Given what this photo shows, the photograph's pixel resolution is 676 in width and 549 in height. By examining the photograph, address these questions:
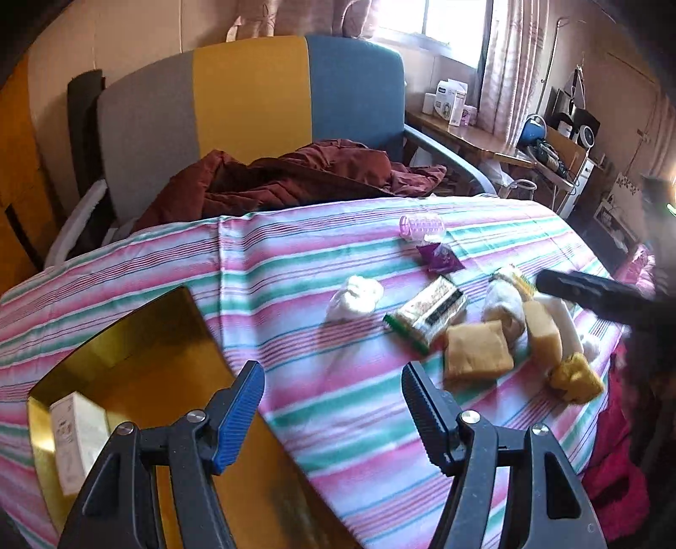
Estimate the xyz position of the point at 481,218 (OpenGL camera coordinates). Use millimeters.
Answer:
(293, 151, -437)

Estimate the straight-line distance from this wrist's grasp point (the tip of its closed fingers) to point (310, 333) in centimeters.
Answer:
12.8

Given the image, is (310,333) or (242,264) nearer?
(310,333)

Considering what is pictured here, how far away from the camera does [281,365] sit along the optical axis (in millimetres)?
235

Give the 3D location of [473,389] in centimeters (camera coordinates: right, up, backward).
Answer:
(14.4, -9.7, -22.5)

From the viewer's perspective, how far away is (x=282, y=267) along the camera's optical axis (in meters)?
0.310

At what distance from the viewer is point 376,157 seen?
49.9 centimetres

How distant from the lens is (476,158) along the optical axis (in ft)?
2.532

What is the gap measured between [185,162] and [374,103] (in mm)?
676

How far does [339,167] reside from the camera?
18.96 inches

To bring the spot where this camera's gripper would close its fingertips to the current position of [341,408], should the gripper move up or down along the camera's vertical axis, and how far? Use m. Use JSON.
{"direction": "down", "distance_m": 0.063}

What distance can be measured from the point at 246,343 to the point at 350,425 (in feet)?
0.425

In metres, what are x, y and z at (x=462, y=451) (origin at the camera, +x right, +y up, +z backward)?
(0.041, -0.049, -0.063)

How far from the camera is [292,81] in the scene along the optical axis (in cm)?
61.1

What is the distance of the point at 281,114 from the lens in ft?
2.212

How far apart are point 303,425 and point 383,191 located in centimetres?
42.5

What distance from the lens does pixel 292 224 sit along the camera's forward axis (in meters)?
0.364

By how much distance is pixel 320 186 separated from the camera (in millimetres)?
467

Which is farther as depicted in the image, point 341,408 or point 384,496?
point 341,408

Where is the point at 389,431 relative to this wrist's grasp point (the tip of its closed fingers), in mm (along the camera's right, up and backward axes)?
(49, -83, -68)

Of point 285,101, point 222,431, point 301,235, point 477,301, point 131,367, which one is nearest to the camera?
point 222,431

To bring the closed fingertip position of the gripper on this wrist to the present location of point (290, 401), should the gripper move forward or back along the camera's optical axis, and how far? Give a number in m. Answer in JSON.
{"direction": "forward", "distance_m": 0.083}

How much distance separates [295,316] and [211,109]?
0.755m

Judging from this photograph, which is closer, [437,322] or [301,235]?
[437,322]

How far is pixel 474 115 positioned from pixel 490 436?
1644 millimetres

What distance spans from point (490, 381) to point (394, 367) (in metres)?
0.112

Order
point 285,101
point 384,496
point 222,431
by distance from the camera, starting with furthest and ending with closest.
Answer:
1. point 285,101
2. point 384,496
3. point 222,431
